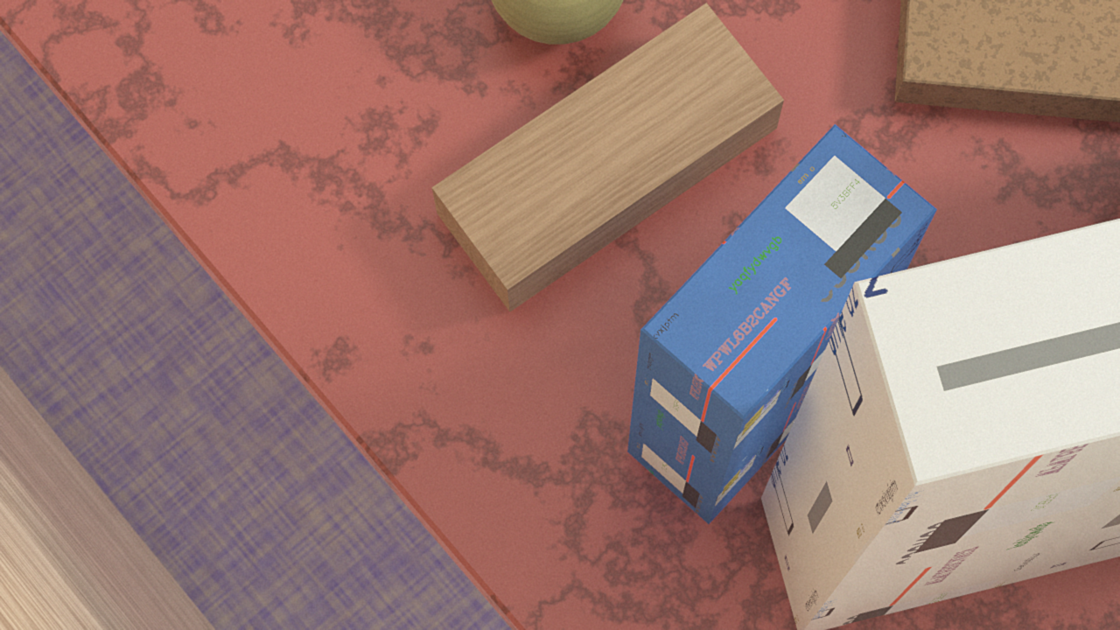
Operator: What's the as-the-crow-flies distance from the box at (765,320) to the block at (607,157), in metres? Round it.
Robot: 0.19 m
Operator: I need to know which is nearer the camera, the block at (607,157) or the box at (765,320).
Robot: The box
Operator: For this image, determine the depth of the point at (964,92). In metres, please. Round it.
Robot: 0.84 m
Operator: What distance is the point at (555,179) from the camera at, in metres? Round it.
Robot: 0.82 m
